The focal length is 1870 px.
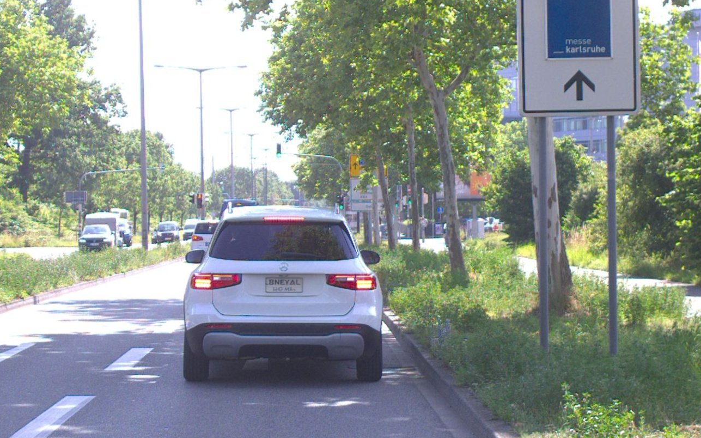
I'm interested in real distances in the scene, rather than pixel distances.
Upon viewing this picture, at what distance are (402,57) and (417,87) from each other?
407 cm

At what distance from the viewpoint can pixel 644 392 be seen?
12289 millimetres

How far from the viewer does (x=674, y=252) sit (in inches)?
2062

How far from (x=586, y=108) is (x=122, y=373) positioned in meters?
5.25

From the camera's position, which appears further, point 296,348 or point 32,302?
point 32,302

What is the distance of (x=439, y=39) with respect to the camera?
121ft

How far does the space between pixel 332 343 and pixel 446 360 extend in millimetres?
2444

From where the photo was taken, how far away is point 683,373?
13599 millimetres

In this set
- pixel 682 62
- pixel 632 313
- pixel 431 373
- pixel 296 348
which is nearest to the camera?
pixel 296 348

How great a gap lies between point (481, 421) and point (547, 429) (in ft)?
5.82

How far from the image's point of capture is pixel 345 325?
16.1m

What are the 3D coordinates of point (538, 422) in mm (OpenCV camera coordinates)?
(1234, 1321, 12231)

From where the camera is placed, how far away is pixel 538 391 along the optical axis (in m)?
12.7

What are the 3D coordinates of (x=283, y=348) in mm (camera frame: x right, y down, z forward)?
(-580, 1115, 16092)

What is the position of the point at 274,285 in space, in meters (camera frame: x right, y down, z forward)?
(-0.66, 0.57, 16.20)

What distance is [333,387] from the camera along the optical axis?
55.0 ft

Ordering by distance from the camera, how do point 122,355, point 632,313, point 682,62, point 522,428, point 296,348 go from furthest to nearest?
point 682,62
point 632,313
point 122,355
point 296,348
point 522,428

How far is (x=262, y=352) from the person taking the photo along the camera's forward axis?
16.1 meters

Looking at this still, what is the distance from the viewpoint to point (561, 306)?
25274 millimetres

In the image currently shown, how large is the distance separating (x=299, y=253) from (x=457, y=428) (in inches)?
127

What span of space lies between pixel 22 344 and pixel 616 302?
8.87 metres

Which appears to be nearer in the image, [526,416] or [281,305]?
[526,416]

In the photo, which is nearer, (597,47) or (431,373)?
(597,47)
